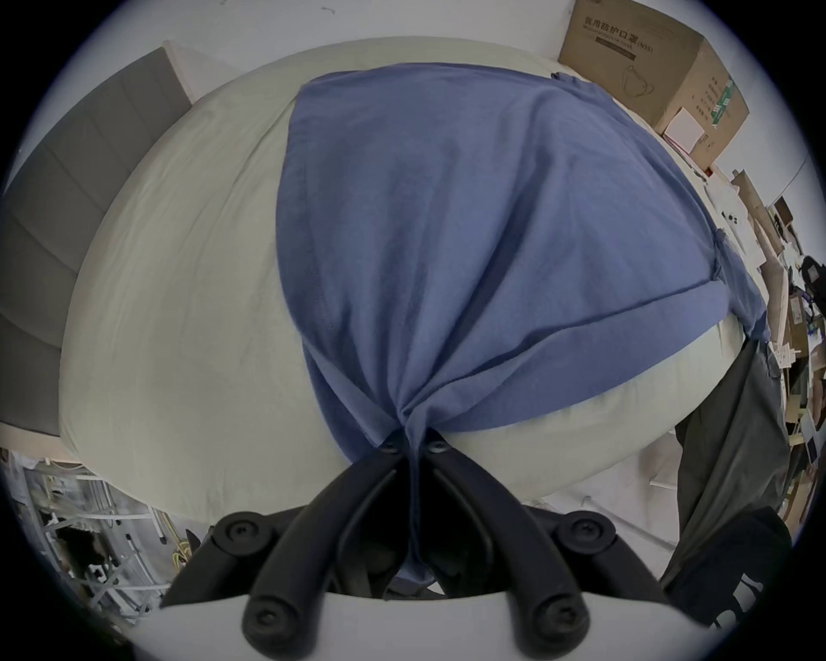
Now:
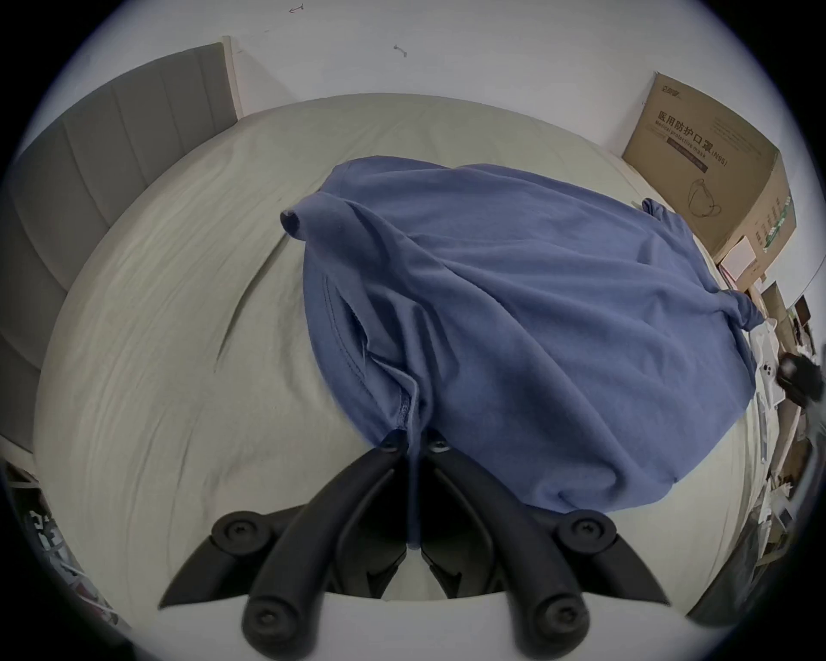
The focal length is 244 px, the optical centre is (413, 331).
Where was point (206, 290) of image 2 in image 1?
[234, 150]
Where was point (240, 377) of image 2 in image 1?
[266, 158]
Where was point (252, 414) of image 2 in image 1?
[275, 163]
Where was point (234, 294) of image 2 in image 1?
[255, 142]
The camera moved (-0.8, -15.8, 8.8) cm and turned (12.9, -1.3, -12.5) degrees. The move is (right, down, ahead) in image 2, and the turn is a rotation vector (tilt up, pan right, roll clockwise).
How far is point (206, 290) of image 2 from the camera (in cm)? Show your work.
Match in image 1: (234, 150)
Lens distortion: too large to triangulate
Depth ~ 12.0 cm
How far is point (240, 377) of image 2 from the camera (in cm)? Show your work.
Match in image 1: (266, 158)
Lens distortion: too large to triangulate
Depth ~ 9.8 cm
